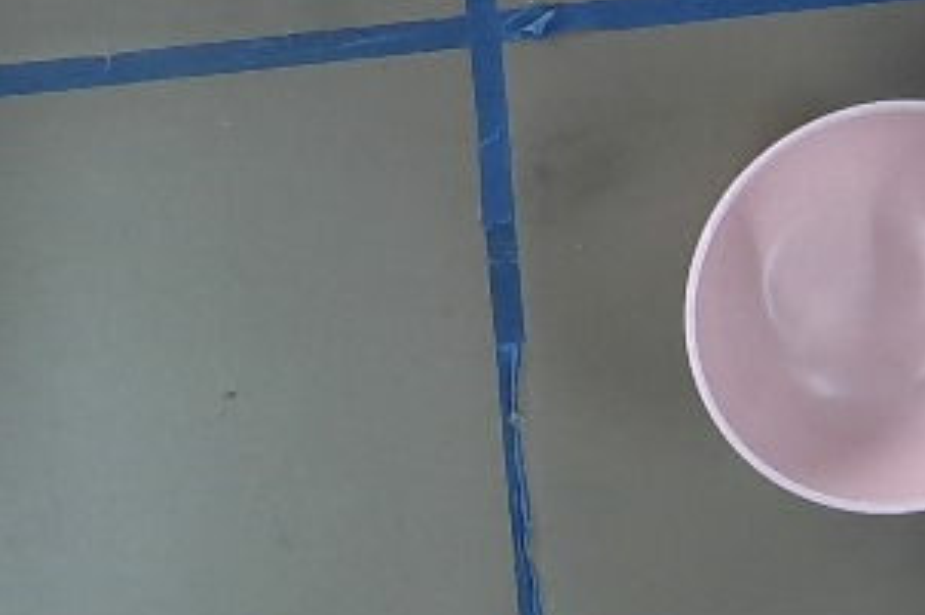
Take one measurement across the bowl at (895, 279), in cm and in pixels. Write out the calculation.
Actual span ≈ 11.8 cm
Opposite edges: (895, 102), (895, 512)
Apparent span = 512 − 102 = 410 px
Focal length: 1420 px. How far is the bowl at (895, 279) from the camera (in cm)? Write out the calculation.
Depth = focal length × actual span / apparent span = 1420 × 11.8 / 410 = 40.9 cm
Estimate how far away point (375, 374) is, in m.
0.460
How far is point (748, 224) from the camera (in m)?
0.443
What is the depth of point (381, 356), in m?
0.459
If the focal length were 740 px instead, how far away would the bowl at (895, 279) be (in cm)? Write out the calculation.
Depth = focal length × actual span / apparent span = 740 × 11.8 / 410 = 21.3 cm
